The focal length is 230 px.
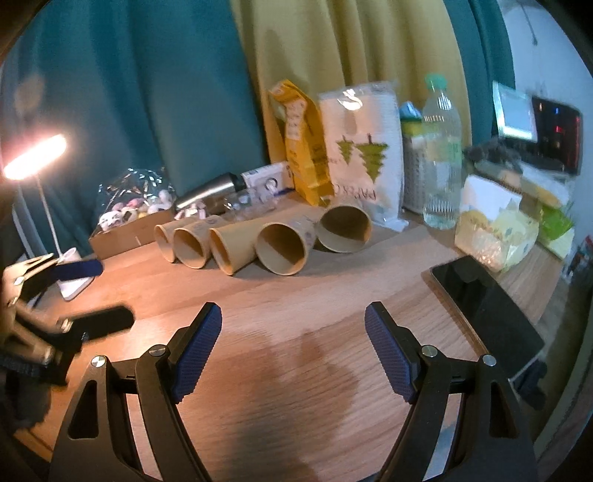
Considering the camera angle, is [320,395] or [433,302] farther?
[433,302]

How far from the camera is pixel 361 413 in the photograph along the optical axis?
13.5cm

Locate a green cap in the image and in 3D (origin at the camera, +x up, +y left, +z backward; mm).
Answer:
(436, 81), at (222, -195, -206)

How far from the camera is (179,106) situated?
1.313ft

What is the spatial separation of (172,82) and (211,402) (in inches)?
22.65

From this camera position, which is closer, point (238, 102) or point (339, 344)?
point (339, 344)

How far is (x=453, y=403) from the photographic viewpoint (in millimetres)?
116

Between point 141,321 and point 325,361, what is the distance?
0.826 ft

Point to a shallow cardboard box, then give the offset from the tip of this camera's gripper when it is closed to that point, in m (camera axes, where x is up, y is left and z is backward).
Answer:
[122,238], offset (0.049, 0.412, -0.305)

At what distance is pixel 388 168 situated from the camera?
0.307 metres

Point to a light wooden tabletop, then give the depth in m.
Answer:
(296, 297), 0.262 m

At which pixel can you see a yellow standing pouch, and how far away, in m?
(302,148), 0.413 m

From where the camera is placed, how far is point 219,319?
0.371ft

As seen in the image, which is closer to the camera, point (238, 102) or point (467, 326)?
point (467, 326)

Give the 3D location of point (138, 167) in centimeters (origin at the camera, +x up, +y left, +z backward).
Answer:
(19.5, 39.7, -46.3)

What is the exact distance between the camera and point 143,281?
1.105ft

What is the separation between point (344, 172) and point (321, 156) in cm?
9.0

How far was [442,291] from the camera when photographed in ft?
0.677

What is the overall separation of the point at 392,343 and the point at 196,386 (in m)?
0.188

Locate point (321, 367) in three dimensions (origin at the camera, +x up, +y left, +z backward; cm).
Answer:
(-10.9, -2.5, -17.9)

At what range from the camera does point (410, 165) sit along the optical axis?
324mm

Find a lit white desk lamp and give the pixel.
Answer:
(35, 158)
